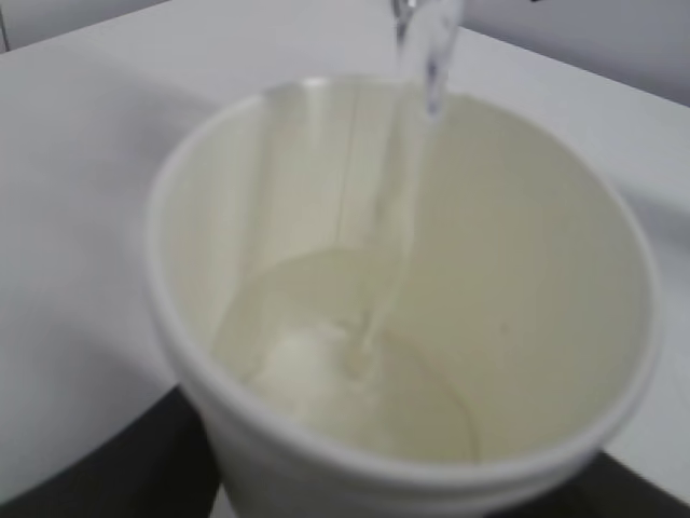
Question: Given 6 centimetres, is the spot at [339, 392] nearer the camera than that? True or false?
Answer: False.

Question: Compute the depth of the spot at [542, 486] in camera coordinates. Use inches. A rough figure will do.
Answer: I'd estimate 3 inches.

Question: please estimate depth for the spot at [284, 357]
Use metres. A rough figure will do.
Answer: The camera is 0.14 metres from the spot at [284, 357].

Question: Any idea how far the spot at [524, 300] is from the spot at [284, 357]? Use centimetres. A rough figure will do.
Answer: I'd say 7 centimetres.

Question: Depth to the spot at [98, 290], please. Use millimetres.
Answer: Estimated at 235 millimetres.

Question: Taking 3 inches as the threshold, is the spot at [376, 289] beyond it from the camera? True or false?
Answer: True.

